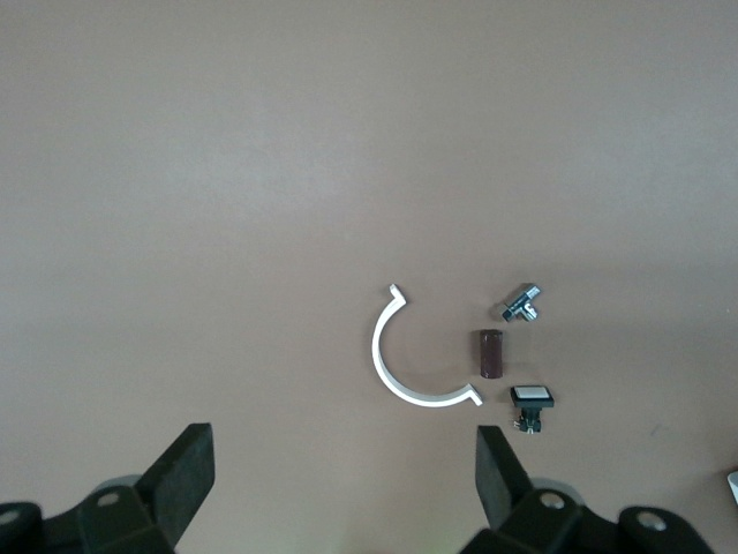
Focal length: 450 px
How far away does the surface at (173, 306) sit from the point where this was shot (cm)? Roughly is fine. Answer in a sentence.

It's about 64 centimeters away.

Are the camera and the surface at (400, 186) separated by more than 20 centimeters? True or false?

true

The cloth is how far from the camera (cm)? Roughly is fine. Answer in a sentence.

I don't see any cloth in this image.

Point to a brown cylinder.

(491, 354)

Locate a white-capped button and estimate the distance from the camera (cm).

(532, 399), 59 centimeters

